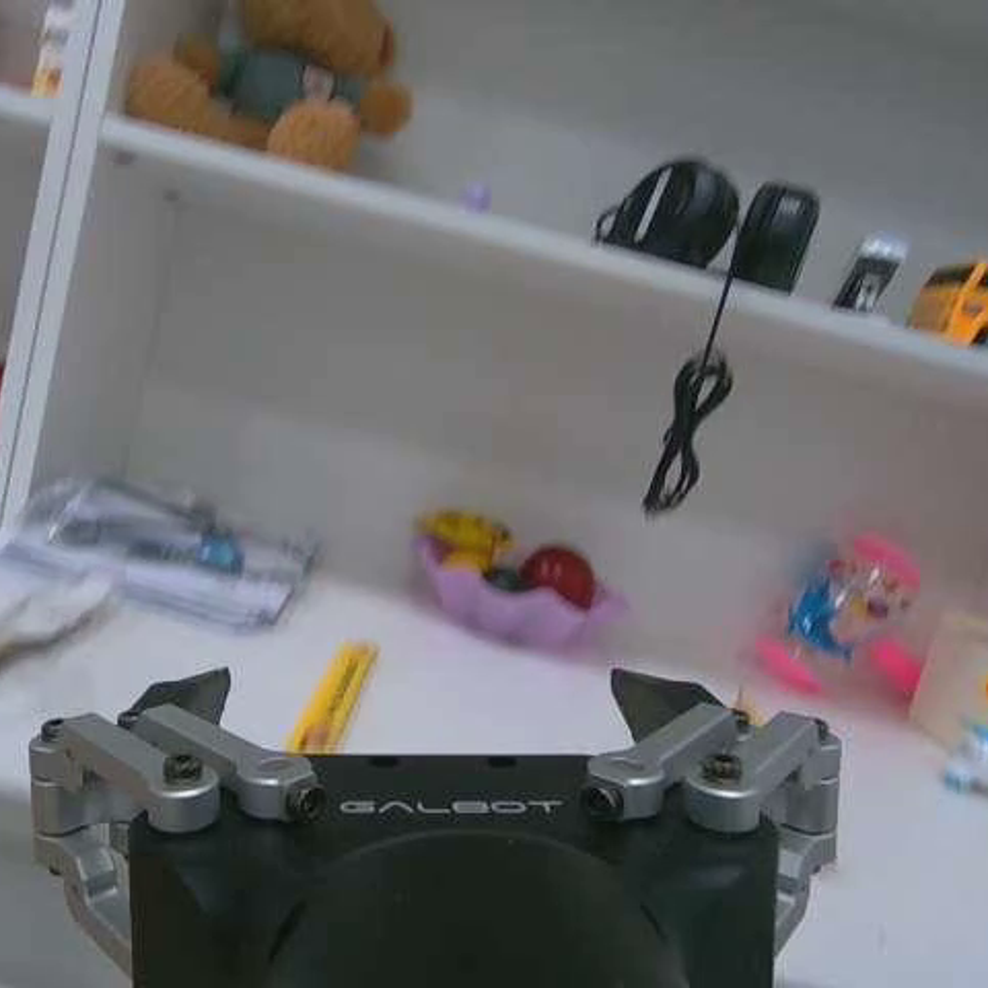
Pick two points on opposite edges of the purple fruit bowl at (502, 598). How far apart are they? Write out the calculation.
Actual size: about 16.1 cm
Opposite edges: (429, 579), (600, 625)
Apparent size = sqrt((600 - 429)^2 + (625 - 579)^2) = 177 px
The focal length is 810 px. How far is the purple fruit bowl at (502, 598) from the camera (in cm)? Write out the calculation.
Depth = focal length * actual size / apparent size = 810 * 16.1 / 177 = 73.7 cm
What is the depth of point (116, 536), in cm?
65.0
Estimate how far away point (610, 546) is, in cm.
90.6
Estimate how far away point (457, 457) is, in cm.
89.6
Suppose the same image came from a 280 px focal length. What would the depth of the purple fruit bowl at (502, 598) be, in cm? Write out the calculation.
Depth = focal length * actual size / apparent size = 280 * 16.1 / 177 = 25.5 cm
